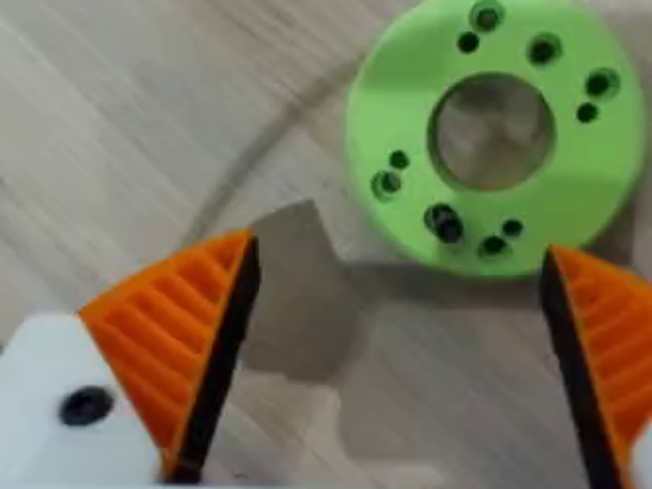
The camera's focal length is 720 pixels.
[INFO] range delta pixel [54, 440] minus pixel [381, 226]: -7.9 cm
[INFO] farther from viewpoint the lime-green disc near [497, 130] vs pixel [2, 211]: Pixel [2, 211]
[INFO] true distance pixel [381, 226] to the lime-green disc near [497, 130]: 4.8 cm
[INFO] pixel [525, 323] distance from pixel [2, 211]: 19.0 cm
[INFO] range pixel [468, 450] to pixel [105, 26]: 19.1 cm
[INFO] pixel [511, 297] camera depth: 23.5 cm
